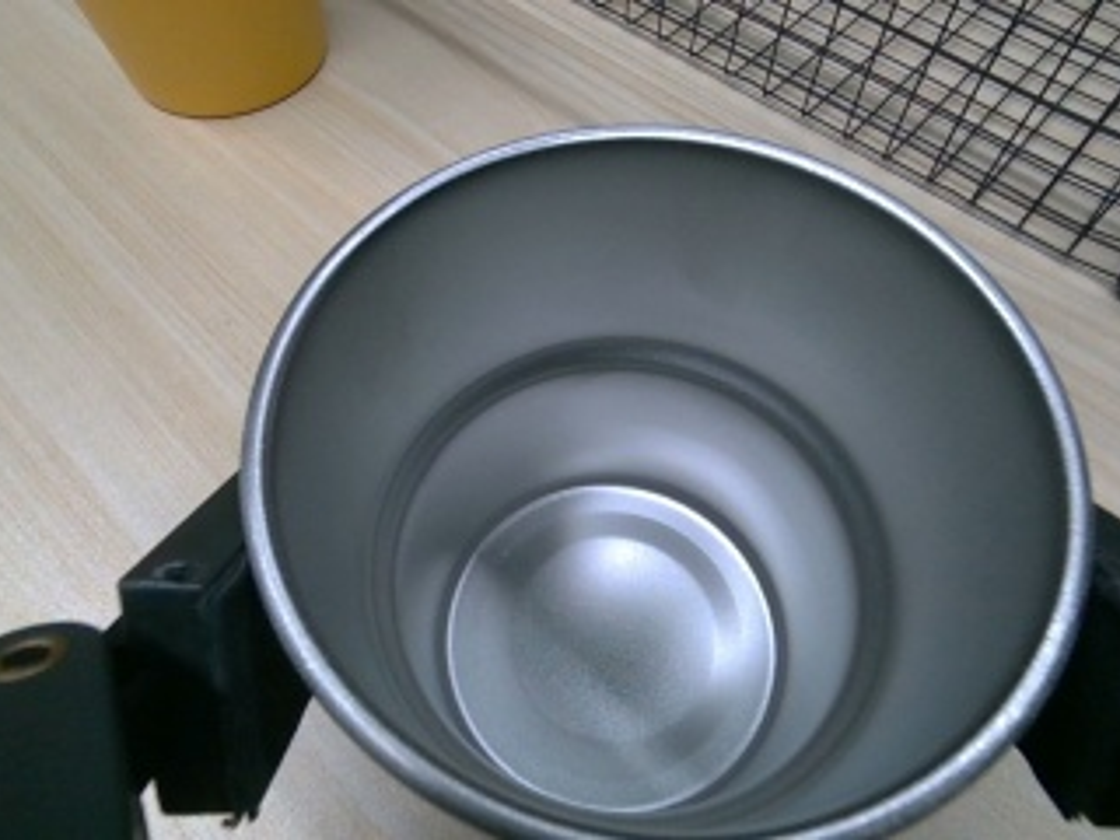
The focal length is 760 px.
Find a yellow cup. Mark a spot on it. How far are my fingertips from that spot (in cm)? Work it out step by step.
Where the fingertips would meet: pixel (615, 464), depth ≈ 11.2 cm
Yellow cup: pixel (215, 57), depth ≈ 20.2 cm
Forward = object depth - fingertip depth = 20.2 - 11.2 = 9.0 cm
Right of the fingertips ≈ -10.0 cm
Down from the fingertips ≈ -10.3 cm
Total distance = √(forward² + right² + down²) = √(9.0² + (-10.0)² + (-10.3)²) = 16.9 cm
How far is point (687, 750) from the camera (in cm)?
10.4
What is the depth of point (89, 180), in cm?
20.7
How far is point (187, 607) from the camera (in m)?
0.06
